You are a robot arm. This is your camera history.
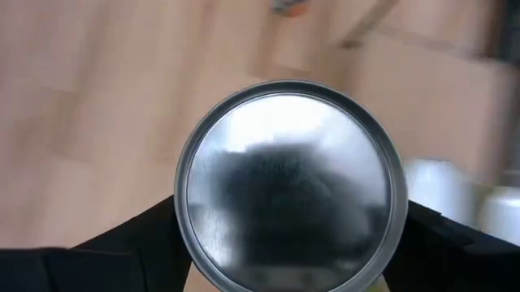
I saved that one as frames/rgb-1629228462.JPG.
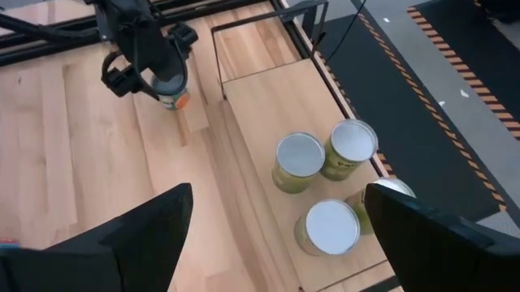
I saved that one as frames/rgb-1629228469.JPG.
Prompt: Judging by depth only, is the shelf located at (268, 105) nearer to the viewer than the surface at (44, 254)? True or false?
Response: false

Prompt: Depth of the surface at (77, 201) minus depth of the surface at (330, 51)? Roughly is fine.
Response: -126 cm

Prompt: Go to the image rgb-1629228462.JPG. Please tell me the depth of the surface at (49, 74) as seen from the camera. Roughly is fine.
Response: 31 cm

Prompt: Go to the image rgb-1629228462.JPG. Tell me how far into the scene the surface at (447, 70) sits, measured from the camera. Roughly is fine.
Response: 33 cm

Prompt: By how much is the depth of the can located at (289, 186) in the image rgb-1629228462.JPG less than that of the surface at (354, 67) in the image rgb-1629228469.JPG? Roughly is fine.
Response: 160 cm

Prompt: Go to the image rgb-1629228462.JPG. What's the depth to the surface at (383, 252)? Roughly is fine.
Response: 8 cm

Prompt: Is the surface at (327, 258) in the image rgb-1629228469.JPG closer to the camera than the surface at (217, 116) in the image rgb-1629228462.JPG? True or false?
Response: false

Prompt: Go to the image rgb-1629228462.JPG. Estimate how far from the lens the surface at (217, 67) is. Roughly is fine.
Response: 34 cm

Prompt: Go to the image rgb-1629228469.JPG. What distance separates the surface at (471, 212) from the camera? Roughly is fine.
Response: 134 cm

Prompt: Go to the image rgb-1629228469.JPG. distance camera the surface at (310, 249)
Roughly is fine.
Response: 36 cm

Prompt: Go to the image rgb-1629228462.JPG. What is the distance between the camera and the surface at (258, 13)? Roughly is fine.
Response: 35 cm

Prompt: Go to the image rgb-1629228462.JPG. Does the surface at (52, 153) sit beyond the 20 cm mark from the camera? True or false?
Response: true

